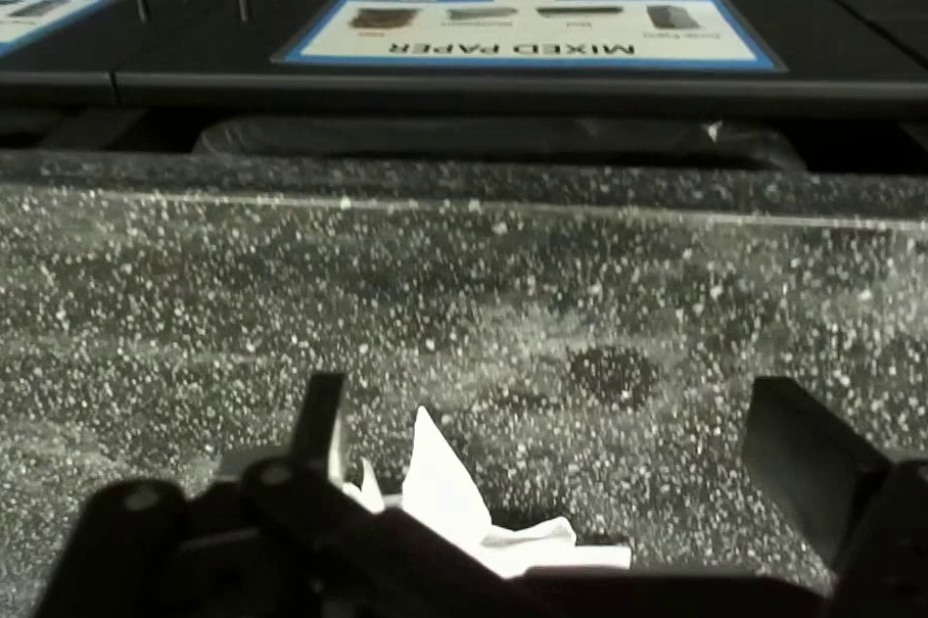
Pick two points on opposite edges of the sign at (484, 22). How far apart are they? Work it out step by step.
Actual size ≈ 28.7 cm
Endpoints: (316, 21), (745, 26)
Apparent size = √((745 − 316)² + (26 − 21)²) = 429 px
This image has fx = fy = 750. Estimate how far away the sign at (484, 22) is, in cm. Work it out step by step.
Depth = focal length × actual size / apparent size = 750 × 28.7 / 429 = 50.2 cm
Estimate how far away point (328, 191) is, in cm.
26.8
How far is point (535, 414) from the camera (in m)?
0.306
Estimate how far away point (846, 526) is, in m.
0.127
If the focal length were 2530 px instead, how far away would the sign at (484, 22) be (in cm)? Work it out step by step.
Depth = focal length × actual size / apparent size = 2530 × 28.7 / 429 = 169.3 cm
